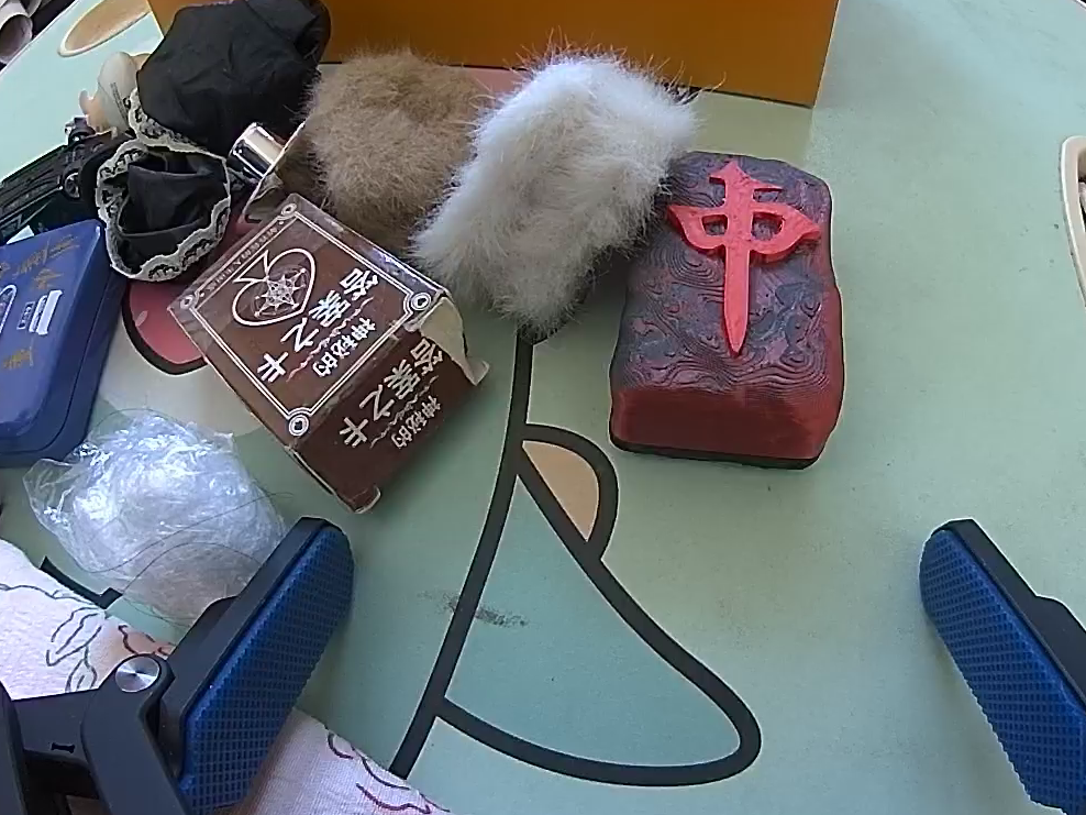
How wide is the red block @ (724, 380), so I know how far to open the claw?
3.7 centimeters
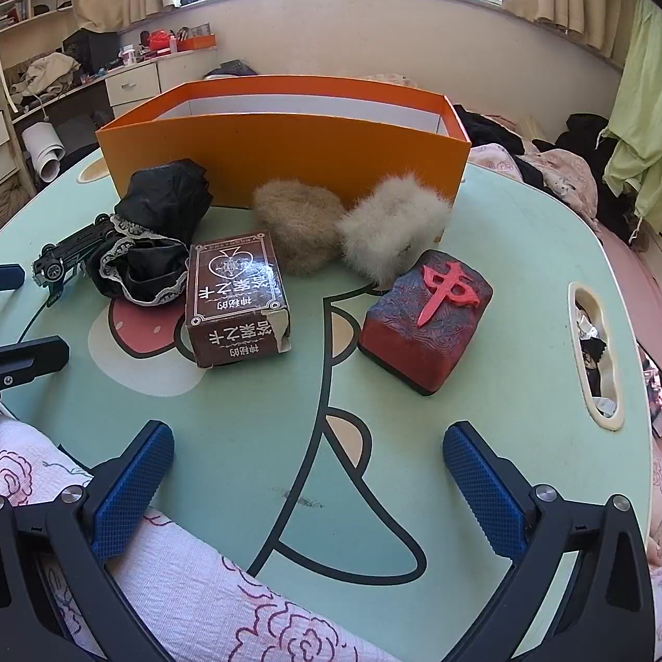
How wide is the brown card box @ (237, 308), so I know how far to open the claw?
3.9 centimeters
